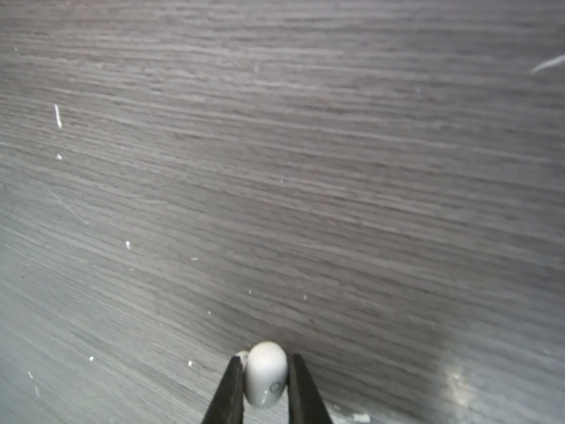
Range to the grey wood-grain table @ x=354, y=166?
A. 82 millimetres
B. 175 millimetres
A.
How far is pixel x=135, y=100 from the white earbud @ x=266, y=373?
A. 75 millimetres
B. 110 millimetres
B.
How far is the white earbud @ x=266, y=373 from where the picture was taken?
A. 176 millimetres
B. 363 millimetres
C. 85 millimetres
D. 751 millimetres
C.
